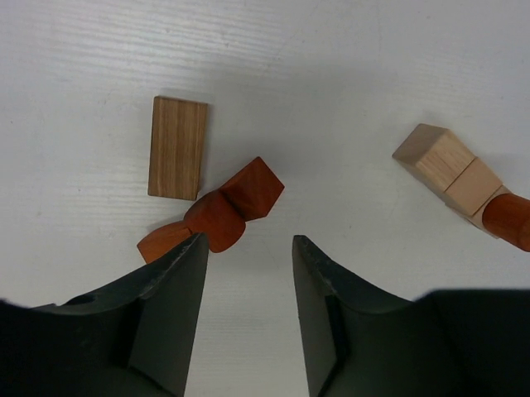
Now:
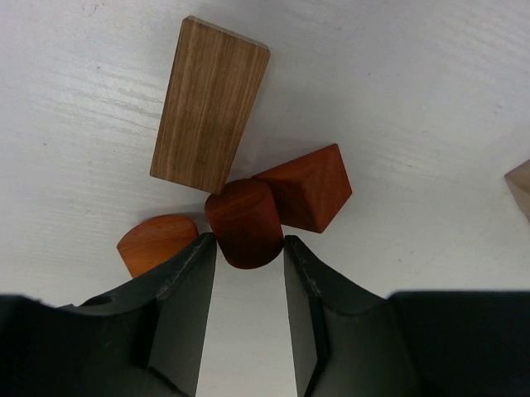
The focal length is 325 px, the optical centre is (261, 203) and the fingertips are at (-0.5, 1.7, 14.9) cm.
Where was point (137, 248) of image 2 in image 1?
[150, 245]
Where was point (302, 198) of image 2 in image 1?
[244, 193]
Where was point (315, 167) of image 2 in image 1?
[246, 173]
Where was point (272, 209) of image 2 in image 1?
[226, 206]
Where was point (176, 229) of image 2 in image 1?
[175, 228]
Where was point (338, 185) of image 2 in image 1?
[268, 183]
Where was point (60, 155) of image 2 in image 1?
[89, 196]
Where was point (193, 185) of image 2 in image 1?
[177, 197]
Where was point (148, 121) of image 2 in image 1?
[142, 162]
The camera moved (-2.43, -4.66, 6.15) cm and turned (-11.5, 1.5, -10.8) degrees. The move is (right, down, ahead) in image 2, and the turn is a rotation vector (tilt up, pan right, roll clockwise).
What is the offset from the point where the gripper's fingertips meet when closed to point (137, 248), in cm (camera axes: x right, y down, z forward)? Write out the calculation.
Same point in image 1: (150, 245)
Lens distortion: small
Corrected for the turn = (150, 245) rotated by (11.5, -1.5, 10.8) degrees = (141, 157)
Shift in y = 157 - 248 = -91 px
Pixels from centre = 157 - 203 = -46 px
Depth = (focal length * move down - pixels from centre * move ahead) / shift = (325 * (-4.66) - (-46) * 6.15) / (-91) = (-1514.5 - (-282.9)) / (-91) = -1231.6 / (-91) = 13.5 cm
Right of the camera = (x - centre x) * depth / focal length = (137 - 261) * 13.5 / 325 = -5.2 cm
Down from the camera = (y - centre y) * depth / focal length = (248 - 203) * 13.5 / 325 = 1.9 cm
From the fingertips = (right, down, depth) - fingertips = (-5.2, 1.9, 13.5) - (-0.5, 1.7, 14.9) = (-4.7, 0.2, -1.4) cm
Would the fingertips close on that exact spot? maybe
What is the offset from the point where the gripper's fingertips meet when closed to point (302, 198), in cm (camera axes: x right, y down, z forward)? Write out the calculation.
Same point in image 1: (244, 193)
Lens distortion: small
Corrected for the turn = (244, 193) rotated by (11.5, -1.5, 10.8) degrees = (243, 123)
Shift in y = 123 - 198 = -75 px
Pixels from centre = 123 - 203 = -80 px
Depth = (focal length * move down - pixels from centre * move ahead) / shift = (325 * (-4.66) - (-80) * 6.15) / (-75) = (-1514.5 - (-492)) / (-75) = -1022.5 / (-75) = 13.6 cm
Right of the camera = (x - centre x) * depth / focal length = (302 - 261) * 13.6 / 325 = 1.7 cm
Down from the camera = (y - centre y) * depth / focal length = (198 - 203) * 13.6 / 325 = -0.2 cm
From the fingertips = (right, down, depth) - fingertips = (1.7, -0.2, 13.6) - (-0.5, 1.7, 14.9) = (2.2, -1.9, -1.3) cm
Would the fingertips close on that exact spot? no
